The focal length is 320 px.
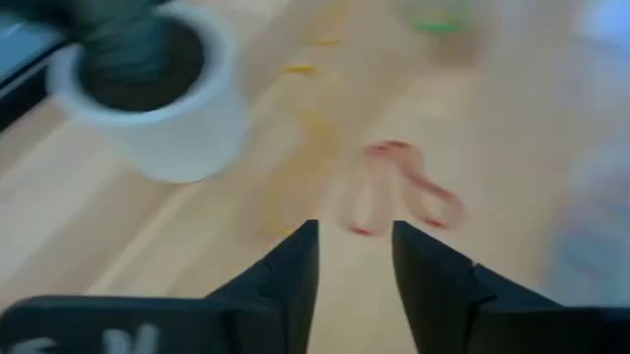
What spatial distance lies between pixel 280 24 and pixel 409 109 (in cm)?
14.9

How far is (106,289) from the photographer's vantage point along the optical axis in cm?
19.5

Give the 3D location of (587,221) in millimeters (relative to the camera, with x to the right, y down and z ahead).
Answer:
(190, 29, 222)

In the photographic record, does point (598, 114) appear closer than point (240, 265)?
No

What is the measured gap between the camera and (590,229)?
220 mm

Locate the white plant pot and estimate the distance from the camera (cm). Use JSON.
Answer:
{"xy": [158, 98], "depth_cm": 17.3}

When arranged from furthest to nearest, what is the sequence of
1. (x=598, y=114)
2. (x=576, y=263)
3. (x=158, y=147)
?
(x=598, y=114) → (x=576, y=263) → (x=158, y=147)

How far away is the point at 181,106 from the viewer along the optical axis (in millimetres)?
168

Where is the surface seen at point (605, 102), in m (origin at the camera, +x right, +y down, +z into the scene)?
(0.247, -0.067, 0.271)

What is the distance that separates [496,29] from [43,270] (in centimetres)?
41.6

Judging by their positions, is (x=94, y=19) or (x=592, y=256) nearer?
(x=94, y=19)

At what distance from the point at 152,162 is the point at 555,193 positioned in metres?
0.282

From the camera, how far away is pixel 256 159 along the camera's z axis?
23.7 centimetres

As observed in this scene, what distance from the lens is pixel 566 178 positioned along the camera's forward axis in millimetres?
237

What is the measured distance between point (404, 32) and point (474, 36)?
6.8 cm

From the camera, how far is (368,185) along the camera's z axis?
23.1 cm

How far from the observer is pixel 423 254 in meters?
0.079

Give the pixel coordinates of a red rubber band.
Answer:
(419, 183)

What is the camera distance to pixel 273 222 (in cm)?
21.6
